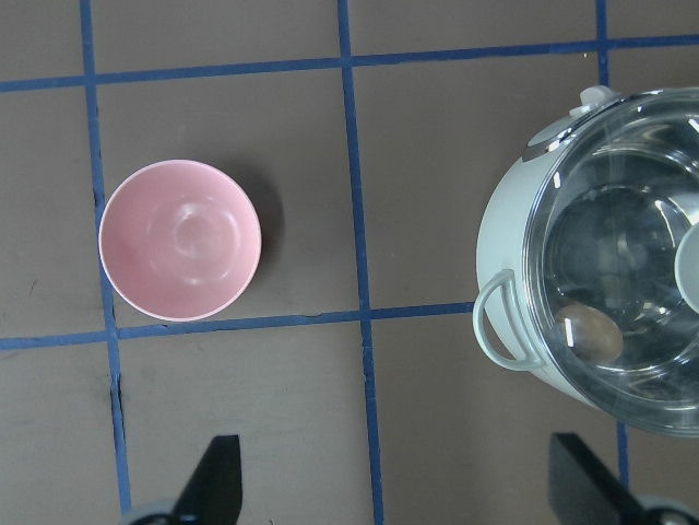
left shift needed to align gripper with the tan egg at (593, 336)?
no
i need the depth for the tan egg at (593, 336)
Measure in centimeters.
41.3 centimeters
